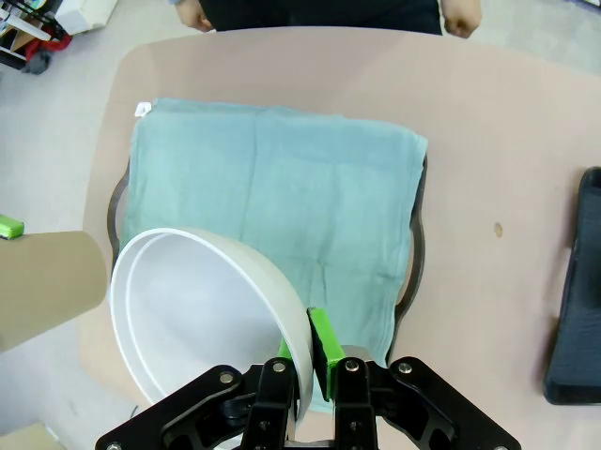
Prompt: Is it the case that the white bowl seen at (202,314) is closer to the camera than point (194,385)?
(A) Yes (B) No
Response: B

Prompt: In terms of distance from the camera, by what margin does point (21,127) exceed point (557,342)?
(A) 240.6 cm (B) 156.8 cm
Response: B

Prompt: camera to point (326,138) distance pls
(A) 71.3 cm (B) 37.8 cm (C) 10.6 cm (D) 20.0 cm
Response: B

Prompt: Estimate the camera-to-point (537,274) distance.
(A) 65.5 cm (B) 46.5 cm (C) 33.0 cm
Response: C

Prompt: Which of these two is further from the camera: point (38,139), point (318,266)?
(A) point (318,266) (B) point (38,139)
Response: B

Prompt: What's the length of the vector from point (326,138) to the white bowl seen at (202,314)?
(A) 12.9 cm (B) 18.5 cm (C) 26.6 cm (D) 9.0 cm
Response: C

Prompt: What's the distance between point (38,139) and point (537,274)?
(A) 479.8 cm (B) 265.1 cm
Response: B

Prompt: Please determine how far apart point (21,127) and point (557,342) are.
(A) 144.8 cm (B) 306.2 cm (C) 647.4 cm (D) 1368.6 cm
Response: B

